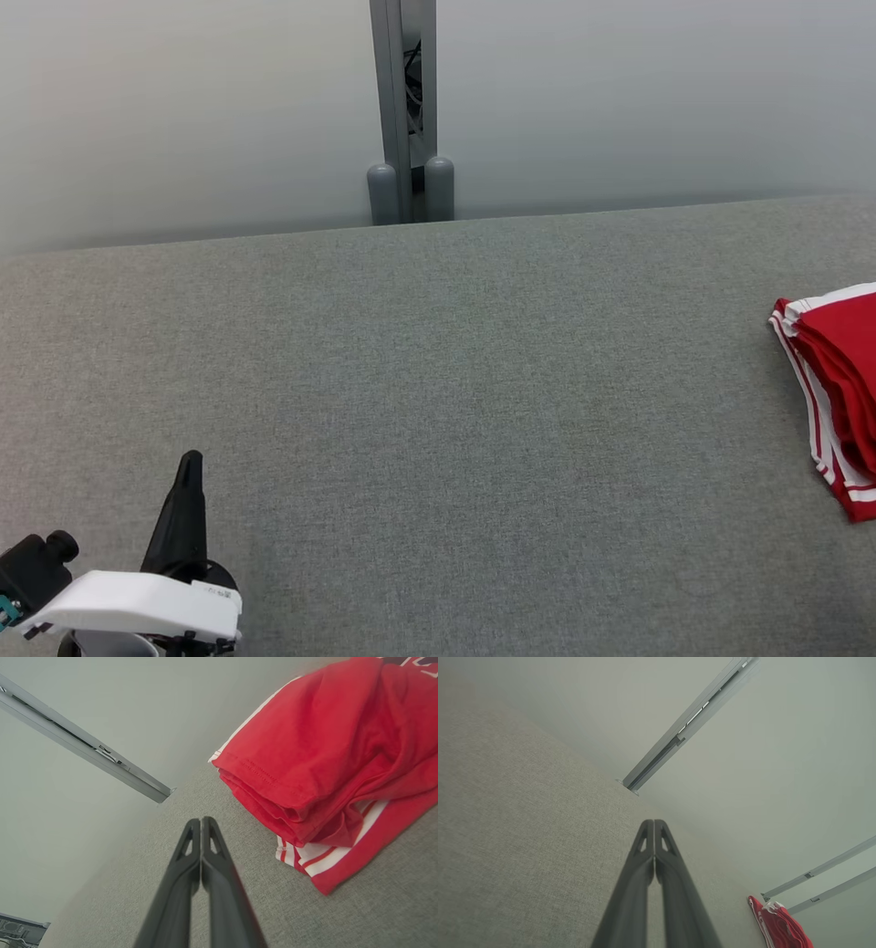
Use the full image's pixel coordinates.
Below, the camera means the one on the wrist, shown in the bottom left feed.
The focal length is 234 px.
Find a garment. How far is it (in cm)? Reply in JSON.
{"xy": [350, 739], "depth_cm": 14.8}
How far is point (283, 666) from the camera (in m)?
0.610
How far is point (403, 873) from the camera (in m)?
0.142
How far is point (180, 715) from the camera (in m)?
0.660
